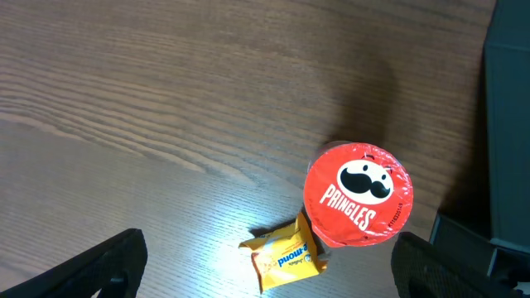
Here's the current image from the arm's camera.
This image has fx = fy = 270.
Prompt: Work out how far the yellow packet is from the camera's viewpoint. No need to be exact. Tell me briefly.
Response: Depth: 10 in.

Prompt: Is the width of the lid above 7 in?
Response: Nope

